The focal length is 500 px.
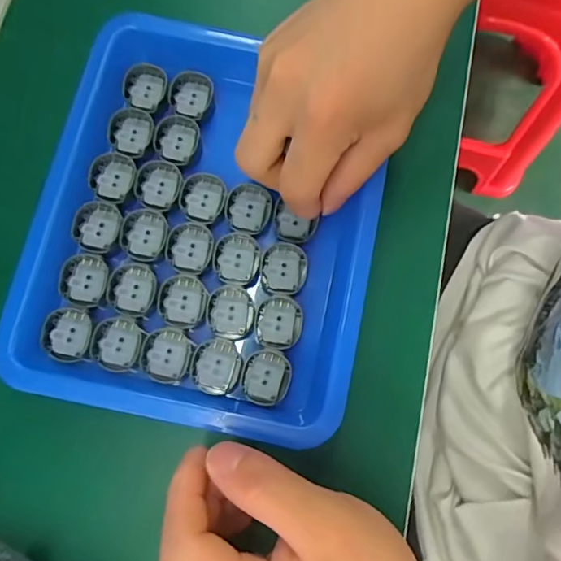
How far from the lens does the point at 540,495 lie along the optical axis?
311mm

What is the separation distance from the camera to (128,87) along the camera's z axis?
0.978ft

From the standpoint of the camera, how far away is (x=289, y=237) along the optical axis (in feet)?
0.91

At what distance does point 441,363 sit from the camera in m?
0.40

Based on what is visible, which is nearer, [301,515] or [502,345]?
[301,515]

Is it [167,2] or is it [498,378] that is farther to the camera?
[167,2]

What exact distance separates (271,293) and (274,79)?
109mm

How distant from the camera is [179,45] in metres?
0.29

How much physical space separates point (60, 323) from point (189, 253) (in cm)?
7.7

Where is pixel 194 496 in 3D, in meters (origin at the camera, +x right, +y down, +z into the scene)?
(-0.035, 0.087, 0.198)

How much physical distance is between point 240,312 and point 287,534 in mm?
117

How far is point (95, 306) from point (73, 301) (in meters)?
0.01

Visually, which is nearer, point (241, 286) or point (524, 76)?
point (241, 286)

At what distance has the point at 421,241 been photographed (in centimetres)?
31.0

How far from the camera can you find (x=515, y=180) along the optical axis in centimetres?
101.7

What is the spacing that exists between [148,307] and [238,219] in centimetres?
7.0

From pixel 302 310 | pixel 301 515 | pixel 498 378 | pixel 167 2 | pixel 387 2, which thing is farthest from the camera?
pixel 167 2

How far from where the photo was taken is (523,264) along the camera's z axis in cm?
39.2

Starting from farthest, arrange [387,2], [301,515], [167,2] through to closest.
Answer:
[167,2], [387,2], [301,515]

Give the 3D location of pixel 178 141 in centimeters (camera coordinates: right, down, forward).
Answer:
(-6.0, -8.1, 29.2)

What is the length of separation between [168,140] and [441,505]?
1.052ft

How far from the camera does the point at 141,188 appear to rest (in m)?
0.28

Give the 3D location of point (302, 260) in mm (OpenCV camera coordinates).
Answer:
(12, -11, 275)
